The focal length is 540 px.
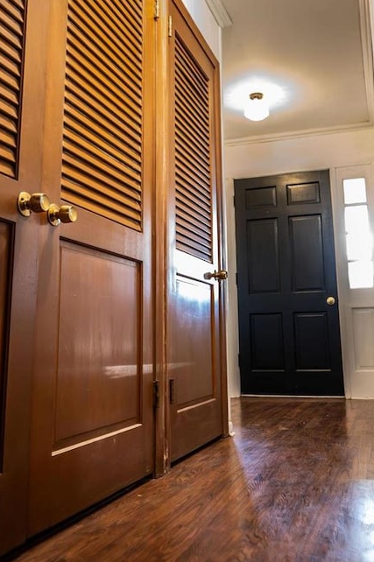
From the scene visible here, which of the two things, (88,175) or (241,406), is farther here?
(241,406)

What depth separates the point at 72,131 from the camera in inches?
59.0

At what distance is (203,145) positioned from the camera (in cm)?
260

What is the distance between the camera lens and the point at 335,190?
14.9ft

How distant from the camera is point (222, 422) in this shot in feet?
8.47

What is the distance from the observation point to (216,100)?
9.28 feet

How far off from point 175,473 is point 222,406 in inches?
28.6

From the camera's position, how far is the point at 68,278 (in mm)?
1454

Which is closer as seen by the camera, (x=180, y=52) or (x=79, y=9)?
(x=79, y=9)

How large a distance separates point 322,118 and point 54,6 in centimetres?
347

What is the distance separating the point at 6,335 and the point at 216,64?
7.21 feet

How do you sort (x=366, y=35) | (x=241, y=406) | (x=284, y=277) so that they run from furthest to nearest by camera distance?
(x=284, y=277) → (x=241, y=406) → (x=366, y=35)

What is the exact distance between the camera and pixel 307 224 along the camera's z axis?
15.1 feet

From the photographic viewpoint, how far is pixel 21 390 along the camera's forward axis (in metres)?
1.23

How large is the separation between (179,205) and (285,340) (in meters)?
2.56

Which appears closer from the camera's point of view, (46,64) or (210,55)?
(46,64)

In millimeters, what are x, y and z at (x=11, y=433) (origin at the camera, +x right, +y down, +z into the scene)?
(-375, 325, 1197)

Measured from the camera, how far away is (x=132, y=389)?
69.9 inches

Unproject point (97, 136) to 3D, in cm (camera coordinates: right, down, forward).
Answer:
(-28, -44, 163)

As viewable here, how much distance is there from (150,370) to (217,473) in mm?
413

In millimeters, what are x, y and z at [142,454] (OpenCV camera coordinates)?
(-143, 557, 1792)

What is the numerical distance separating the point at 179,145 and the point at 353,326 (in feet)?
8.85

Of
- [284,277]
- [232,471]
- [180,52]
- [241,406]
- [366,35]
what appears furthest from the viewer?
[284,277]
